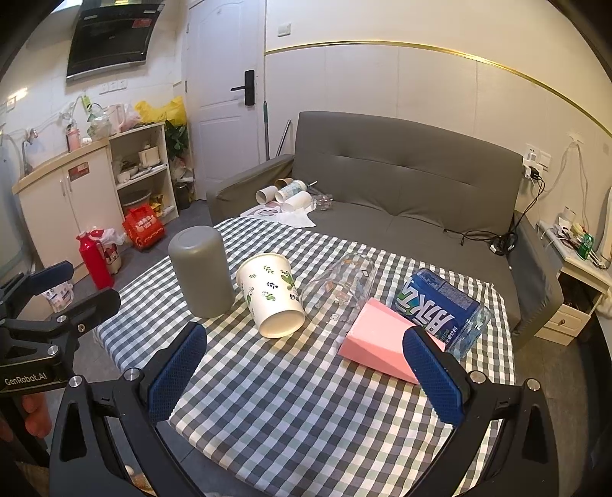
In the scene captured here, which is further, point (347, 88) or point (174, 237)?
point (347, 88)

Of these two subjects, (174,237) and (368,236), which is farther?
(368,236)

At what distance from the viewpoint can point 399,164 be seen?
0.971m

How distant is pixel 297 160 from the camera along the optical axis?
1215 millimetres

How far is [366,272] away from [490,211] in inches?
35.24

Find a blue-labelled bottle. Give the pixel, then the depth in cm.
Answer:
(440, 306), 22.2 cm

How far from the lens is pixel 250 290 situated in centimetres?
25.8

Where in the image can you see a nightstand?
[578, 283]

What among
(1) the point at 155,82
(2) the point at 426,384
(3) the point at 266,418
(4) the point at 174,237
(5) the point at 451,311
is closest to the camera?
(2) the point at 426,384

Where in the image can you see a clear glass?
[340,285]

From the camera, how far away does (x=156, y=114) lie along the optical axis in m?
1.353

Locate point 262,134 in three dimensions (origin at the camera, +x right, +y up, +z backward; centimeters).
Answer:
(-28.5, 80.1, -138.4)

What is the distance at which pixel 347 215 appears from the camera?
1.019 meters

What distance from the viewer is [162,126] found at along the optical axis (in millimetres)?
1357

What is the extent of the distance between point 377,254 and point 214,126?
5.683ft

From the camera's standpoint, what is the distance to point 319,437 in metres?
0.167

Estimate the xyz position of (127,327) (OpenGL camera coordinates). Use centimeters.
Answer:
(-24.9, -10.0, -25.1)

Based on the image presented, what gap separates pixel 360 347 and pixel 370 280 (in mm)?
160

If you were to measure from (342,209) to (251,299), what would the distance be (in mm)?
887

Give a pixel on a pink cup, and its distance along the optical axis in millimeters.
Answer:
[383,348], 196 millimeters

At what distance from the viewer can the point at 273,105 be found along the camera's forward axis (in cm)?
123.5
